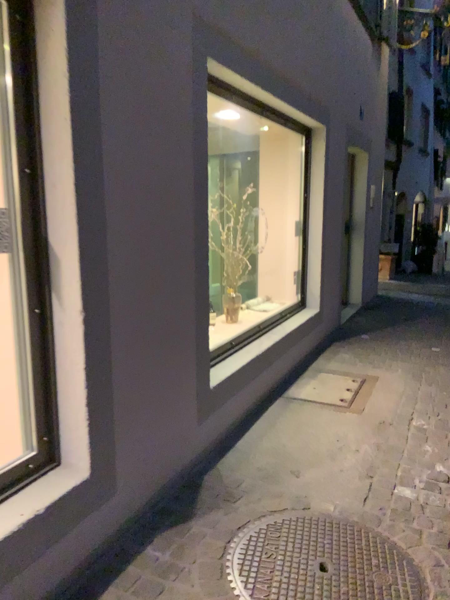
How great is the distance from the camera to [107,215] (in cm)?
184

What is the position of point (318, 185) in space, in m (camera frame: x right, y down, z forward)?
(0.90, -1.03, 4.75)

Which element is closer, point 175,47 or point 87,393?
point 87,393

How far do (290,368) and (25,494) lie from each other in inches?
105

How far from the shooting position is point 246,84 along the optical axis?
299 cm

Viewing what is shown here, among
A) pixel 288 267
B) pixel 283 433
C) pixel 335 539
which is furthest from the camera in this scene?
pixel 288 267

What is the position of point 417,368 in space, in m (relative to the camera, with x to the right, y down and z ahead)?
(1.64, 0.63, 4.25)

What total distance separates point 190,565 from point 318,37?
426cm

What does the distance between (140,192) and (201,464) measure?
1.44m

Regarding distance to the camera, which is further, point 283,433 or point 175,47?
point 283,433

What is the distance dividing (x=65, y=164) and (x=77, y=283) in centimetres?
41

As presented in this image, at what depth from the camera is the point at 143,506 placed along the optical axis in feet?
7.09

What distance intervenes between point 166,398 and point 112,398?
0.41 m

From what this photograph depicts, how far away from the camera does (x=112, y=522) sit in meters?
1.96

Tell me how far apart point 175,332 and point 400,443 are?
152 centimetres

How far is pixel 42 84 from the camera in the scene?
65.9 inches

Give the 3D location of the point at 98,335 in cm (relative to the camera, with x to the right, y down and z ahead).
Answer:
(-46, 15, 185)

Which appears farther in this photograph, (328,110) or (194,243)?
(328,110)

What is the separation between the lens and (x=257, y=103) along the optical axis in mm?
3395

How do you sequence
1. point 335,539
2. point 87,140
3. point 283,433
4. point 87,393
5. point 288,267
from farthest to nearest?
point 288,267 → point 283,433 → point 335,539 → point 87,393 → point 87,140

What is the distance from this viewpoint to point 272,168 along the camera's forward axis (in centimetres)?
472

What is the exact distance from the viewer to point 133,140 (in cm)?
193

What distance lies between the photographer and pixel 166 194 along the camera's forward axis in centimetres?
219
